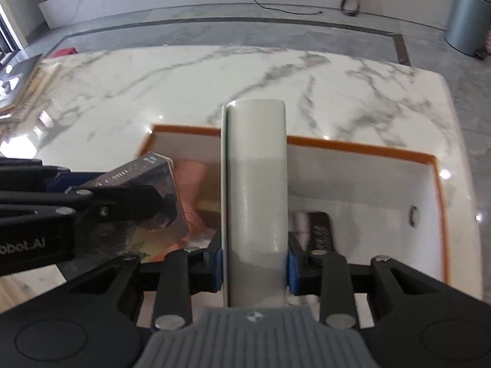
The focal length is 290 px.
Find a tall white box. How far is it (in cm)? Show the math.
Position in the image: (255, 188)
Opposite edges: (222, 203), (287, 202)
Span in pixels = √((287 − 222)² + (203 − 202)²) = 65 px
Physical span ≈ 2.7 cm
Distance = focal length × physical span / span in pixels = 290 × 2.7 / 65 = 12.0 cm
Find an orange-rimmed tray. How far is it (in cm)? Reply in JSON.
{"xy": [438, 195], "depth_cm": 22.5}
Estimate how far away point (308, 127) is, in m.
0.44
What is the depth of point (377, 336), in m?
0.05
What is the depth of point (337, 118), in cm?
44.2
